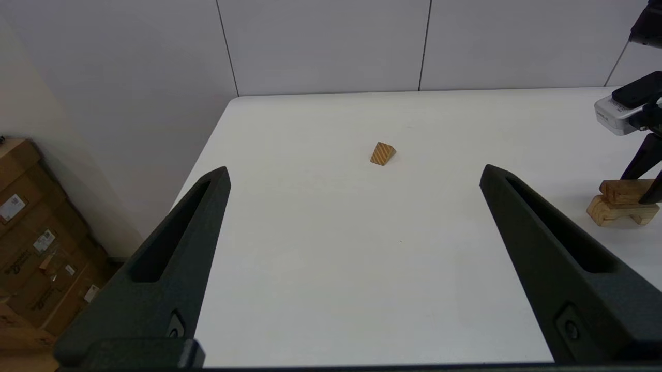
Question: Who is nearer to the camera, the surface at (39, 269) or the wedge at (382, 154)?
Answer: wedge at (382, 154)

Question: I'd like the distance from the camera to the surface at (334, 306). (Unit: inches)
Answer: 13.8

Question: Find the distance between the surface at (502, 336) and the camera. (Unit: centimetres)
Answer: 32.3

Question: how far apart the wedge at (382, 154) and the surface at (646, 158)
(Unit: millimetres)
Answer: 325

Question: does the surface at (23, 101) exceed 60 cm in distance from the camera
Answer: Yes.

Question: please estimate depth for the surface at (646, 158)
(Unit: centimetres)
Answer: 38.4

